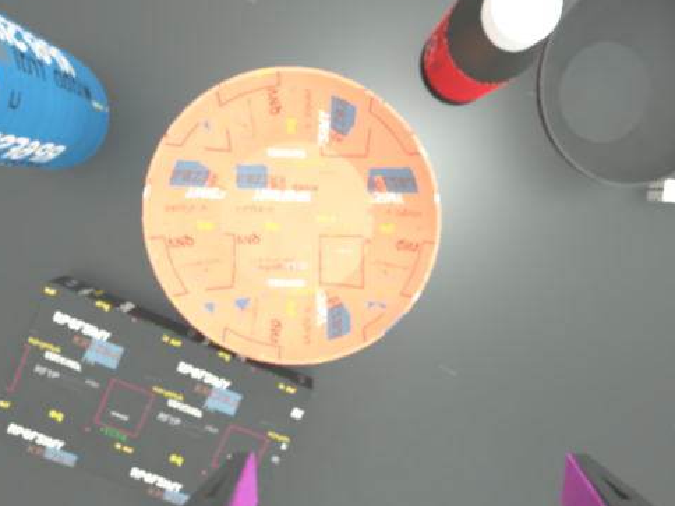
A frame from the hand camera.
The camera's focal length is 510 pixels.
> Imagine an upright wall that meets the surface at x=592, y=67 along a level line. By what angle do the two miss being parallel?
Roughly 90 deg
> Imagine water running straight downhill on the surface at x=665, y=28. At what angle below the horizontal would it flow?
Roughly 44 deg
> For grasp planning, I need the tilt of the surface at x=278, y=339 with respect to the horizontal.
Roughly 55 deg
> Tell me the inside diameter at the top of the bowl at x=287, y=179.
Roughly 6.1 in
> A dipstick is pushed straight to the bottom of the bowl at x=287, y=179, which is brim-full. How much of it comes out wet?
Roughly 1.6 in
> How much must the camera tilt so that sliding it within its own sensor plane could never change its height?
Roughly 7 deg
